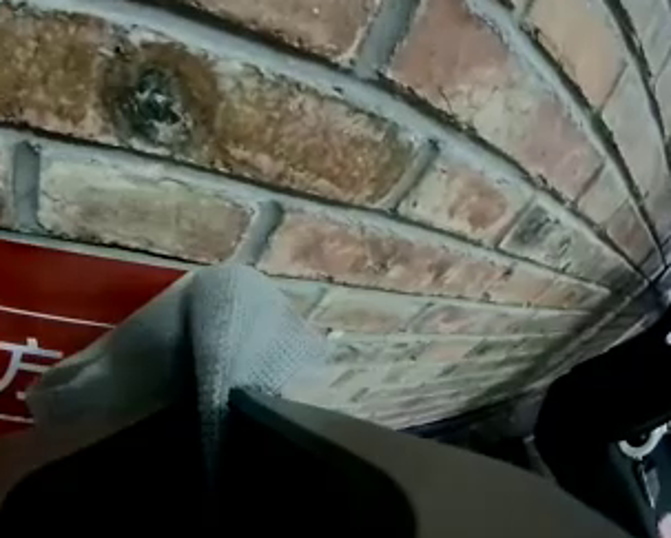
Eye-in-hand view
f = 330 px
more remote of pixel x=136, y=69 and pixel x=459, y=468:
pixel x=136, y=69
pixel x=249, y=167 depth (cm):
14.1
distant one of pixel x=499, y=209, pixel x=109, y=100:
pixel x=499, y=209
